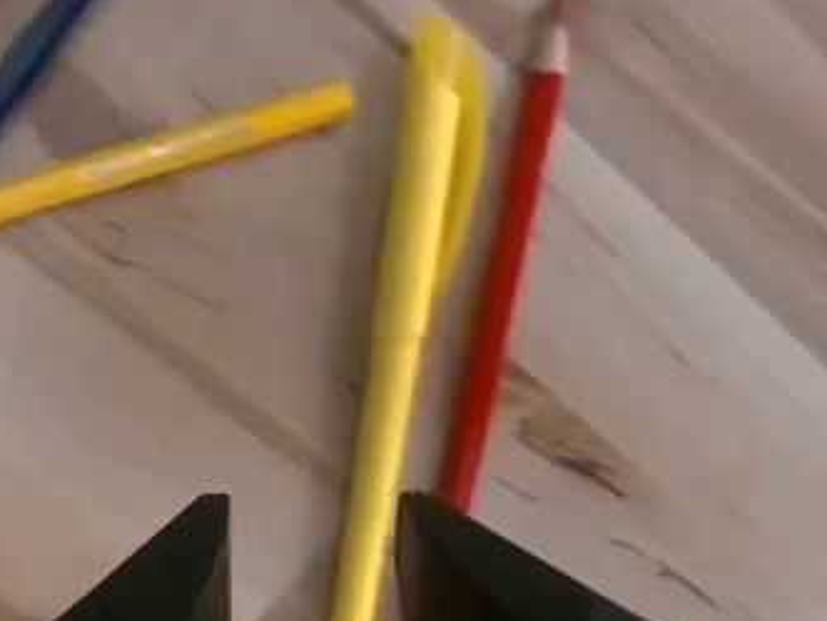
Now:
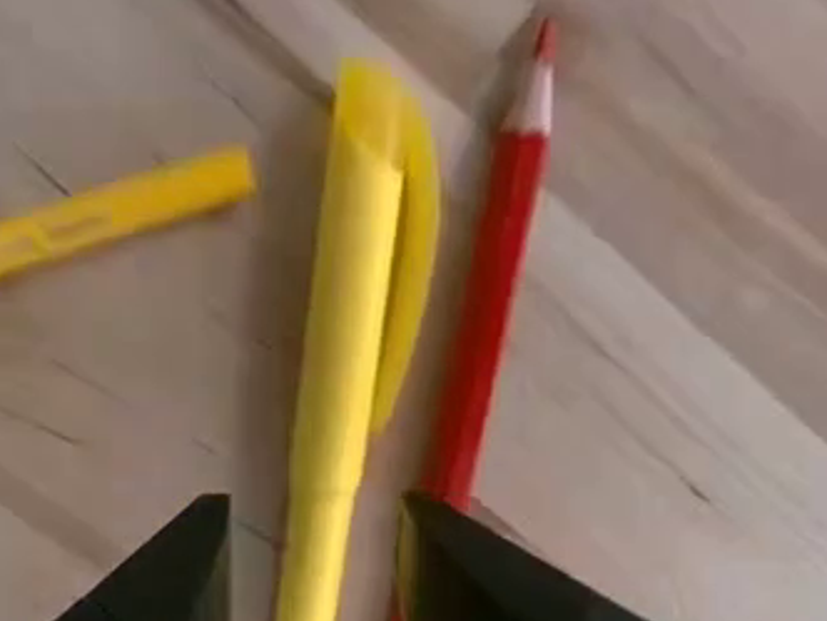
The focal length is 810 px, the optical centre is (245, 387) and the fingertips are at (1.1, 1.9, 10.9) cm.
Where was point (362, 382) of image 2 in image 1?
[427, 257]
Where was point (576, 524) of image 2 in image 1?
[587, 380]
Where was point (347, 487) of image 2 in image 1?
[416, 333]
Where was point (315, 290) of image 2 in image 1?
[393, 188]
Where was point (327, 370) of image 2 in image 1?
[401, 247]
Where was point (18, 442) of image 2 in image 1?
[167, 303]
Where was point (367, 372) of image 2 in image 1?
[431, 249]
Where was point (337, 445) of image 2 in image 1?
[408, 303]
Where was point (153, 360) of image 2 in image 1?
[272, 240]
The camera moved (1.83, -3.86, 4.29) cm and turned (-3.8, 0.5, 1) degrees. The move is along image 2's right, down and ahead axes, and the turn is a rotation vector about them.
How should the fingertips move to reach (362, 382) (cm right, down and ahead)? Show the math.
Same point in image 1: (427, 257)
Lens distortion: small
With the camera's turn undone = (427, 257) rotated by (3.8, -0.5, -1) degrees = (419, 198)
Disparity in y = 198 - 382 = -184 px
Pixels from centre = 198 - 387 = -189 px
Depth = (focal length * move down - pixels from centre * move ahead) / disparity = (810 * (-3.86) - (-189) * 4.29) / (-184) = (-3126.6 - (-810.81)) / (-184) = -2315.79 / (-184) = 12.6 cm
Right of the camera = (x - centre x) * depth / focal length = (362 - 245) * 12.6 / 810 = 1.8 cm
Down from the camera = (y - centre y) * depth / focal length = (382 - 387) * 12.6 / 810 = -0.1 cm
From the fingertips = (right, down, depth) - fingertips = (1.8, -0.1, 12.6) - (1.1, 1.9, 10.9) = (0.7, -2.0, 1.7) cm
Is that point where the fingertips would close? no
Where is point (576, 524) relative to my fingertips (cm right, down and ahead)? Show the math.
Same point in image 1: (587, 380)
Lens distortion: small
With the camera's turn undone = (587, 380) rotated by (3.8, -0.5, -1) degrees = (579, 320)
Disparity in y = 320 - 524 = -204 px
Pixels from centre = 320 - 387 = -67 px
Depth = (focal length * move down - pixels from centre * move ahead) / disparity = (810 * (-3.86) - (-67) * 4.29) / (-204) = (-3126.6 - (-287.43)) / (-204) = -2839.17 / (-204) = 13.9 cm
Right of the camera = (x - centre x) * depth / focal length = (576 - 245) * 13.9 / 810 = 5.7 cm
Down from the camera = (y - centre y) * depth / focal length = (524 - 387) * 13.9 / 810 = 2.4 cm
From the fingertips = (right, down, depth) - fingertips = (5.7, 2.4, 13.9) - (1.1, 1.9, 10.9) = (4.6, 0.5, 3.0) cm
Is that point where the fingertips would close? no
